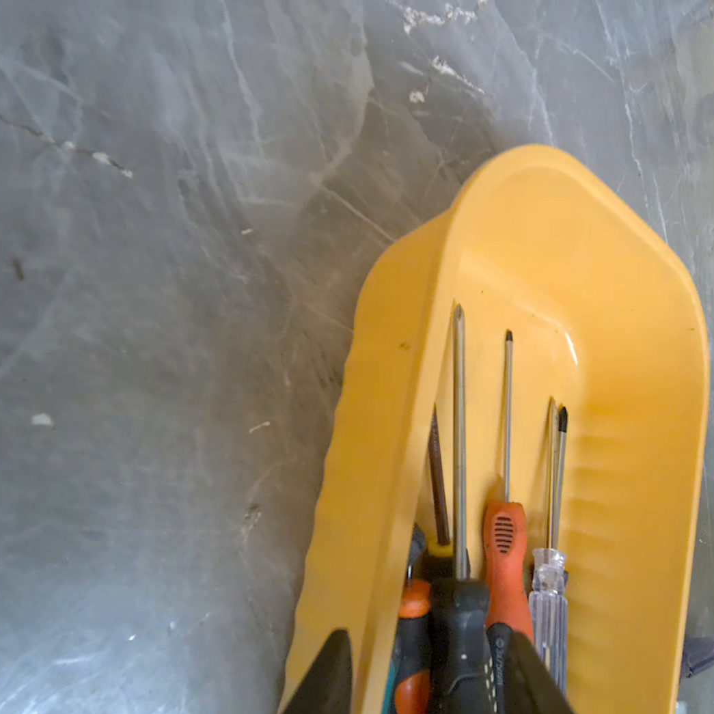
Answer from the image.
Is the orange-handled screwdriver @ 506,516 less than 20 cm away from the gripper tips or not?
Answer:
yep
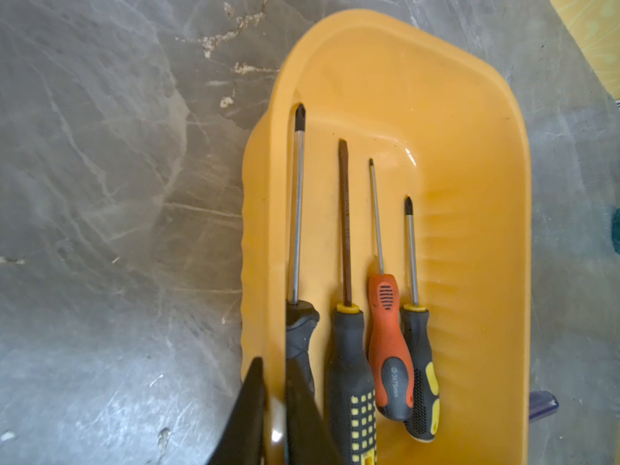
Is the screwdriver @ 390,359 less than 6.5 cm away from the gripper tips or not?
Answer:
nope
